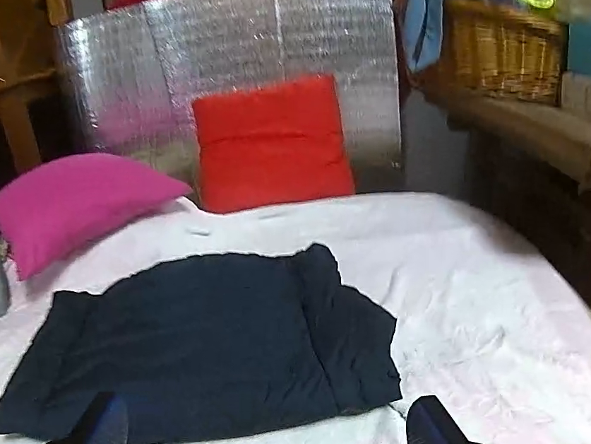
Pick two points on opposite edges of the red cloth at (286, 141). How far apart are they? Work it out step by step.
Actual size ~ 38.5 cm
Endpoints: (200, 154), (342, 133)
Size in pixels = sqrt((342 - 200)**2 + (154 - 133)**2) = 144 px
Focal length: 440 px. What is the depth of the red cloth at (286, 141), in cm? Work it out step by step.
Distance from the camera = focal length * actual size / size in pixels = 440 * 38.5 / 144 = 117.6 cm
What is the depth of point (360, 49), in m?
1.08
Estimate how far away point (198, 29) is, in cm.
107.5
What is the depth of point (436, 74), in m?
0.83
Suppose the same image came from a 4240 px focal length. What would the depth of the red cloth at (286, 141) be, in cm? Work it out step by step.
Distance from the camera = focal length * actual size / size in pixels = 4240 * 38.5 / 144 = 1133.6 cm
